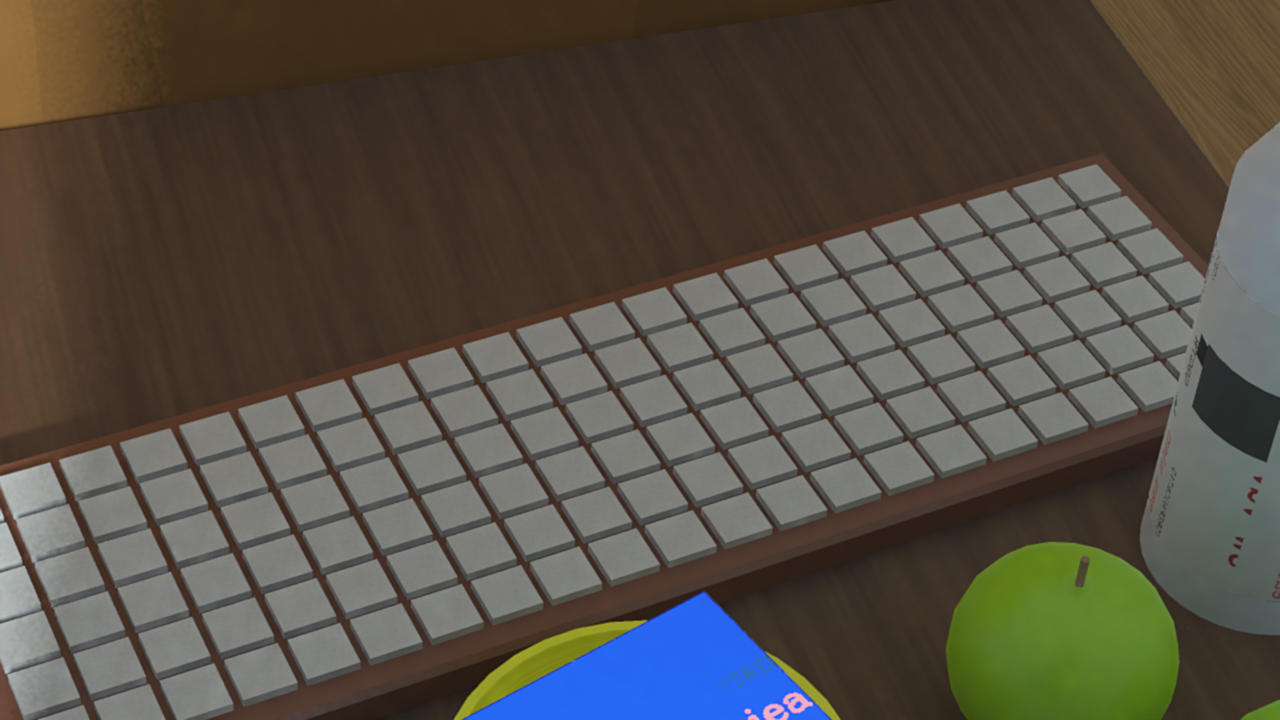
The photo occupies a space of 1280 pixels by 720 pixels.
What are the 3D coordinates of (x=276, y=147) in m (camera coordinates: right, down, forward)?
(-0.130, -0.076, 0.941)

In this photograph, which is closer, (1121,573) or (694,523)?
(1121,573)

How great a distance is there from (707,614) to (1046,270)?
0.497 metres

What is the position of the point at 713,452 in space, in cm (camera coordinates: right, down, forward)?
(2.3, 2.9, 81.9)

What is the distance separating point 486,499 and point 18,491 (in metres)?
0.140

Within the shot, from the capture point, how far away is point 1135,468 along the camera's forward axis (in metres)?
0.843

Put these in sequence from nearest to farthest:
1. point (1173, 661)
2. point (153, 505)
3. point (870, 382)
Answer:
1. point (1173, 661)
2. point (153, 505)
3. point (870, 382)

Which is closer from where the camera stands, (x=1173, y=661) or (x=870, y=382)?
(x=1173, y=661)

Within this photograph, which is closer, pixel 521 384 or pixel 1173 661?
pixel 1173 661

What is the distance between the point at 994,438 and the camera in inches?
32.51

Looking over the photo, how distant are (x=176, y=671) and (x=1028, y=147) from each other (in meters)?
0.389

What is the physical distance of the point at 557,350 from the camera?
33.28 inches

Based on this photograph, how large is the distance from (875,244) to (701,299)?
0.068 meters

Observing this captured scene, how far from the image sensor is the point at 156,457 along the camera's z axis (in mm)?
801

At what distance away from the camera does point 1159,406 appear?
84.4cm

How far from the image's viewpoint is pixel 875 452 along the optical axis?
0.818 metres

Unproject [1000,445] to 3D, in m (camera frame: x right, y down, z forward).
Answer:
(0.113, 0.027, 0.824)

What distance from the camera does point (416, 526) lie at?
0.785 meters

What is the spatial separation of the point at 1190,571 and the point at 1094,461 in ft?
0.182

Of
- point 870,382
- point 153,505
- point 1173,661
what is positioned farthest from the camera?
point 870,382

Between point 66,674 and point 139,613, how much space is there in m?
0.029

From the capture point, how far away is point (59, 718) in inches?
28.55

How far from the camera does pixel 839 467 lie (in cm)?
81.3
